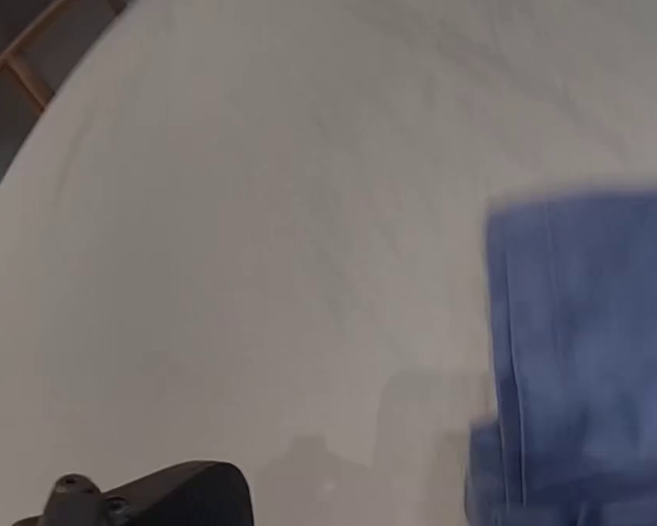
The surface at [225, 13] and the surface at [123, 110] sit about 162 millimeters from each other.
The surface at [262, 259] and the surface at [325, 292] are 46 millimeters apart.
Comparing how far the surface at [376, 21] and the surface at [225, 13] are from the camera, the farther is the surface at [225, 13].
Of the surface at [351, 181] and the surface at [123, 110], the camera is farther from the surface at [123, 110].
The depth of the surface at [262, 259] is 239 millimeters.
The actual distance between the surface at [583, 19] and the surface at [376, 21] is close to 163 millimeters.
